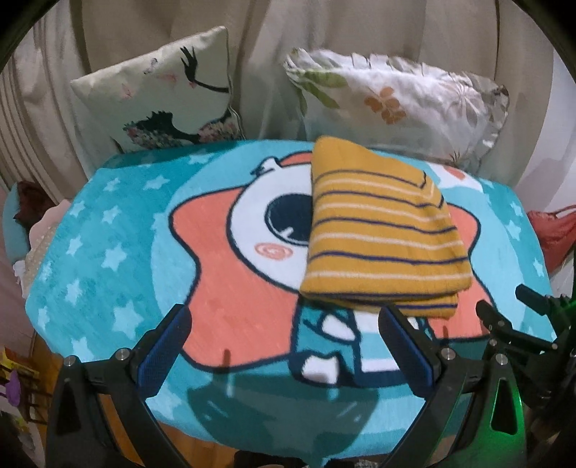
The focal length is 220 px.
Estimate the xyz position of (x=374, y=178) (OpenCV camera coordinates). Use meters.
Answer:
(0.120, -0.084, 0.271)

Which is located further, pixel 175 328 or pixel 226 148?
pixel 226 148

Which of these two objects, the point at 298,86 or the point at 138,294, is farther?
the point at 298,86

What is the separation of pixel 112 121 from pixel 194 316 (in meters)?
0.434

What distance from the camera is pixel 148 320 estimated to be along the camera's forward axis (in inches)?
8.72

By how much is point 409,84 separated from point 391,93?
44mm

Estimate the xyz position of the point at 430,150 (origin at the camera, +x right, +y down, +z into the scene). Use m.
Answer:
(0.306, -0.191, 0.365)

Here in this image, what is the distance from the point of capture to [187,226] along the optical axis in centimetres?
30.3

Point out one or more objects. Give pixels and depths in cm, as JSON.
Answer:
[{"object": "teal cartoon blanket", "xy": [107, 251], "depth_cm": 28.0}]

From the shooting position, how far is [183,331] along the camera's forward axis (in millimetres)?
95

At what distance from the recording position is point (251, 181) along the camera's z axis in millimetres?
350

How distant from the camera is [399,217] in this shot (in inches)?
9.46

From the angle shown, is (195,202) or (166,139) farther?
(166,139)

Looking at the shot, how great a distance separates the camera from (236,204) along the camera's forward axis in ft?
1.063

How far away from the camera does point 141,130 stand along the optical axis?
0.345m

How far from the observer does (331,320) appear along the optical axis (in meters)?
0.224

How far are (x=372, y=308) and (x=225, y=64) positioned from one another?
41.1cm

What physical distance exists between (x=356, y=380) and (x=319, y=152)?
318mm
